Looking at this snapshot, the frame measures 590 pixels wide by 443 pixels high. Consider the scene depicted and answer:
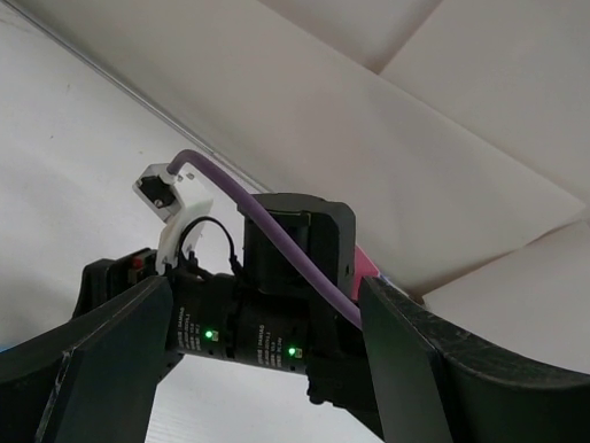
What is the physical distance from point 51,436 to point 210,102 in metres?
0.67

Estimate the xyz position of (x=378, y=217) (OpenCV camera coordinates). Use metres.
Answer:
(0.163, -0.007, 0.890)

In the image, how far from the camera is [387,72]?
673 mm

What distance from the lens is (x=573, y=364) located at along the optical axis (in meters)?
0.81

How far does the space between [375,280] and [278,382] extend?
1.482ft

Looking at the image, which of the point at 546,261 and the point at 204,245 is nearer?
the point at 204,245

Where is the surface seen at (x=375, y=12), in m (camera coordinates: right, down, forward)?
(0.108, -0.280, 0.612)

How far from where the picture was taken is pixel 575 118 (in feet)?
2.42

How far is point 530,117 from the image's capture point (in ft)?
2.41

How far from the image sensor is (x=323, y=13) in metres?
0.61

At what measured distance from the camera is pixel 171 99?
2.265ft

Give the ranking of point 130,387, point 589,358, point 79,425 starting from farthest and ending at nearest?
point 589,358 > point 130,387 > point 79,425

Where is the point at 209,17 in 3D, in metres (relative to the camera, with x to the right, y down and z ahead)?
(-0.115, -0.273, 0.605)

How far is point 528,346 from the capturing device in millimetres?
865

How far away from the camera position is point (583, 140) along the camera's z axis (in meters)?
0.77

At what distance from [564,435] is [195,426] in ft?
1.42

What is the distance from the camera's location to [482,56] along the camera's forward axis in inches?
25.87

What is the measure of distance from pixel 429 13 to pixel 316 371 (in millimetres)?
535

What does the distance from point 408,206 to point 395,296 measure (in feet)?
2.54

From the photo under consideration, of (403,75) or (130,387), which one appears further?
(403,75)

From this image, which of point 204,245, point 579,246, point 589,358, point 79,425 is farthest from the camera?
point 579,246

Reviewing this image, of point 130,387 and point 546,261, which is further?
point 546,261

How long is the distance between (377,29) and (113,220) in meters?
0.43
